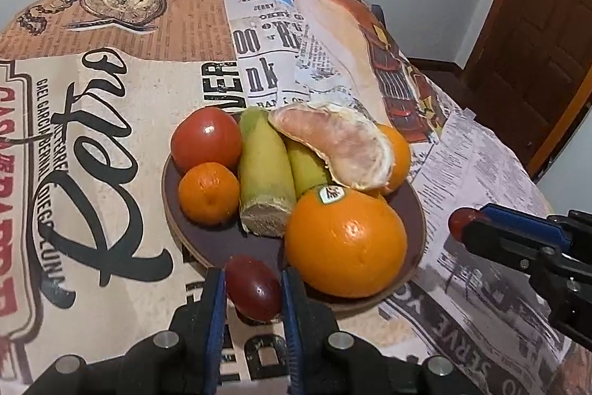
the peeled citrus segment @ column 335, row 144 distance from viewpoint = 8.1 in
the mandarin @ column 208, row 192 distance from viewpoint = 7.3 in
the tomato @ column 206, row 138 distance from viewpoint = 8.0 in
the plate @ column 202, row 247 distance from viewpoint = 7.1 in
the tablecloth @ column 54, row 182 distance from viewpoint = 8.1 in
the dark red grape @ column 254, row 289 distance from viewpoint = 4.4 in
